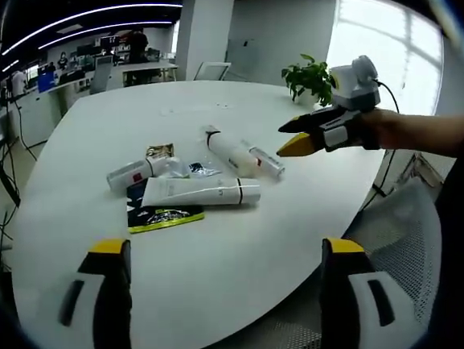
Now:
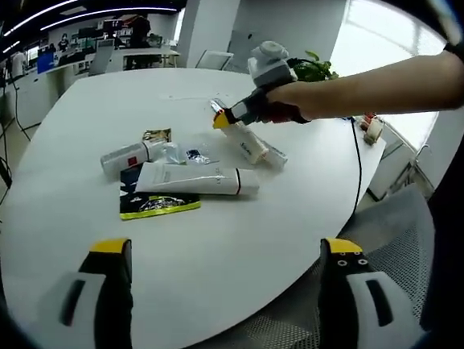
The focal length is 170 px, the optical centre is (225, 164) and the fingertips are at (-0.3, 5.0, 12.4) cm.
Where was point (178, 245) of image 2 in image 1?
[185, 254]
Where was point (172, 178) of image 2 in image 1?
[176, 192]
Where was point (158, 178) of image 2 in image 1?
[162, 192]
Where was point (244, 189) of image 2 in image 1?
[246, 199]
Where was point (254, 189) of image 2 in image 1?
[256, 198]
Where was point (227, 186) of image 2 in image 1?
[229, 197]
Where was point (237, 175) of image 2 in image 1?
[239, 185]
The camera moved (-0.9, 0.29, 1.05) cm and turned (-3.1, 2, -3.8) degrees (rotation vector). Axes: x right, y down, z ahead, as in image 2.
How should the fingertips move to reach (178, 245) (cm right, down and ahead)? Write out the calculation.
Same point in image 1: (185, 254)
Lens distortion: too large to triangulate
Depth by eye ≈ 19.0 cm
Right of the camera ≈ -5.8 cm
Down from the camera ≈ 10.0 cm
From the fingertips = (right, down, depth) - fingertips = (-5.8, 10.0, 19.0) - (-0.3, 5.0, 12.4) = (-5.5, 5.0, 6.6) cm
Would the fingertips close on that exact spot? no
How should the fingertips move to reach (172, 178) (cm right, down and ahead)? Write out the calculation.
Same point in image 1: (176, 192)
Lens distortion: small
Corrected for the turn = (176, 192) rotated by (3.1, -2, 3.8) degrees = (168, 179)
Shift in x = 168 - 172 = -4 px, too small to triangulate
Depth by eye ≈ 24.5 cm
Right of the camera ≈ -7.9 cm
Down from the camera ≈ 2.0 cm
From the fingertips = (right, down, depth) - fingertips = (-7.9, 2.0, 24.5) - (-0.3, 5.0, 12.4) = (-7.6, -3.0, 12.1) cm
Would the fingertips close on that exact spot? no
